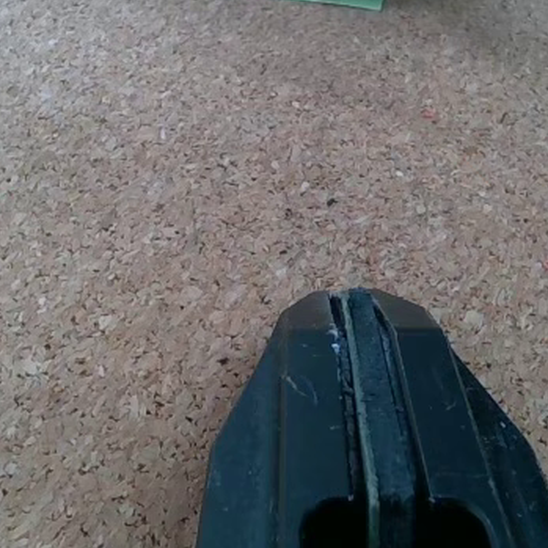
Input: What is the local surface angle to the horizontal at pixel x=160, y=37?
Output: Roughly 0°
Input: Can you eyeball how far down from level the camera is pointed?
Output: Roughly 56°
